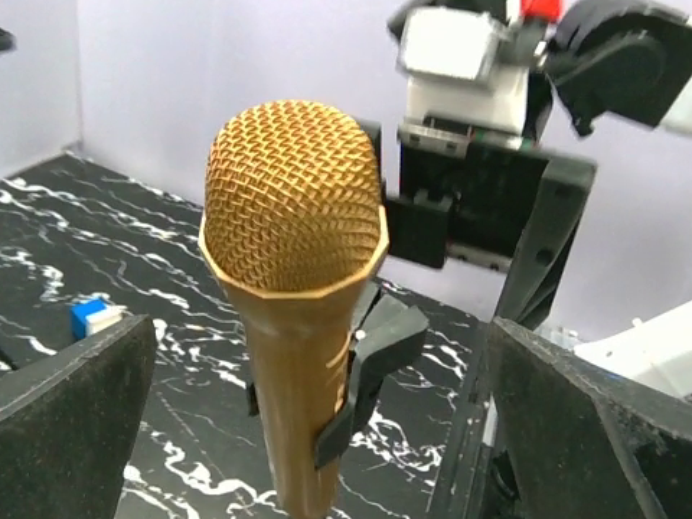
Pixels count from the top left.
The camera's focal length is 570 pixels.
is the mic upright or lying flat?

It's roughly upright, with the mesh head at the top.

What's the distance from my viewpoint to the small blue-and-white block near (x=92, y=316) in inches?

22.2 inches

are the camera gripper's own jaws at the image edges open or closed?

Open, jaws wide apart

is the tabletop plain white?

No, it's black with white marble-like veins.

